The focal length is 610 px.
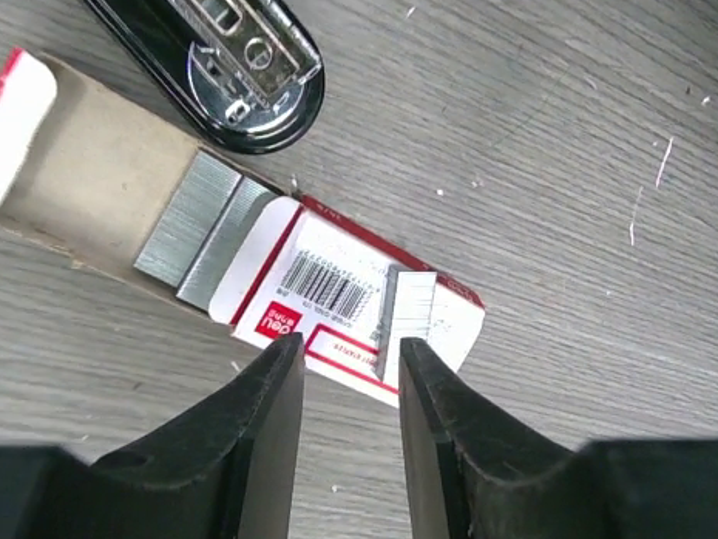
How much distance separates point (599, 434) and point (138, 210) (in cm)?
18.8

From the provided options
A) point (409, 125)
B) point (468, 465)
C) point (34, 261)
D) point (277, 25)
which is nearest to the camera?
point (468, 465)

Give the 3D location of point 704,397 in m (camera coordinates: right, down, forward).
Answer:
(0.144, 0.053, 0.249)

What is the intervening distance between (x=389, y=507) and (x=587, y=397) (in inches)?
3.33

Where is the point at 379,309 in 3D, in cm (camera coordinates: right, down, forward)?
(0.6, 1.2, 17.4)

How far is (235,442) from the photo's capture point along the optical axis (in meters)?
0.082

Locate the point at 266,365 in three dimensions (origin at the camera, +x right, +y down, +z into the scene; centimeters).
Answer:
(-1.8, 1.9, 12.0)

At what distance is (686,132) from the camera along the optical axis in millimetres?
208

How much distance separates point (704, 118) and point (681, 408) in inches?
4.58

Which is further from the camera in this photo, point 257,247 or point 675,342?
point 675,342

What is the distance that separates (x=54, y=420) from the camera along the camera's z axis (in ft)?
0.535

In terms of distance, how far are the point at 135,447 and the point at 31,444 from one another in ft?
0.338

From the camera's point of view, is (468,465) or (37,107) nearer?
(468,465)

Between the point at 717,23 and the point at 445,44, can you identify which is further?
the point at 717,23

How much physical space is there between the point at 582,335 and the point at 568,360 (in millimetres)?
10

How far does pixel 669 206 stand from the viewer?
214 mm

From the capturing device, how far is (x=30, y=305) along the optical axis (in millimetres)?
153

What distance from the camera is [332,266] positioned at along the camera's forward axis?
16.6 centimetres

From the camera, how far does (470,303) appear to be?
183 mm

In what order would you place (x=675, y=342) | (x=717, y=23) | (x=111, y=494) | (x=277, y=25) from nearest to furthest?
(x=111, y=494) < (x=277, y=25) < (x=717, y=23) < (x=675, y=342)

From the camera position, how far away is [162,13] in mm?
134

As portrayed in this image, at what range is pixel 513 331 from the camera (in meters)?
0.206

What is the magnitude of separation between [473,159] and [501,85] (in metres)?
0.023
